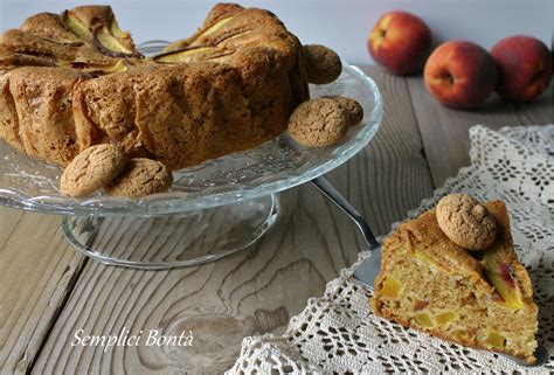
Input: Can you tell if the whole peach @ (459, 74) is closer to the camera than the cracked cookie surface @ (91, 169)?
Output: No
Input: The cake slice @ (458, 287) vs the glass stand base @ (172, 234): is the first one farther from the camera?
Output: No
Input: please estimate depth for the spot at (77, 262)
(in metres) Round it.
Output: It's roughly 0.84 metres from the lens.
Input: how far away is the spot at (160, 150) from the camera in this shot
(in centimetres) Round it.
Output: 79 centimetres or so.
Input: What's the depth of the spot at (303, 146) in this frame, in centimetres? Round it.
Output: The spot at (303, 146) sits about 83 centimetres away.
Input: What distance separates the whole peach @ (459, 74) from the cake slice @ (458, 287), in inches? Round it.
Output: ~14 inches
